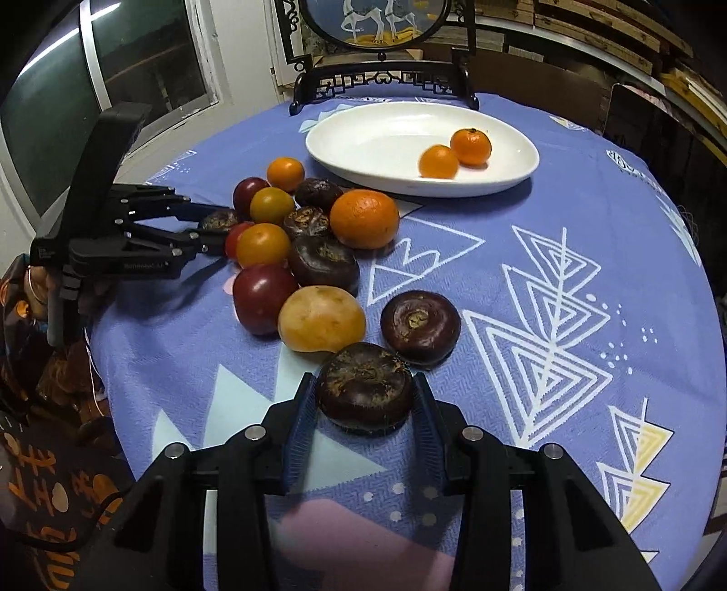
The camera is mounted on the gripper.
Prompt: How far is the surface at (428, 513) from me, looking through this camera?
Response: Close to 9.4 centimeters.

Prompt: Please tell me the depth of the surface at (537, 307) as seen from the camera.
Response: The surface at (537, 307) sits about 15.2 centimeters away.

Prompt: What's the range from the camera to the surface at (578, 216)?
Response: That's 20.4 centimeters.

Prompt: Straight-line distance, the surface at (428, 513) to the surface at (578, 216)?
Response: Around 27.8 centimeters.

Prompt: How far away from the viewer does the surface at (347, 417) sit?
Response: It's about 10.0 centimeters away.

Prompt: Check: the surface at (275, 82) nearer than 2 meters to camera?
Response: yes

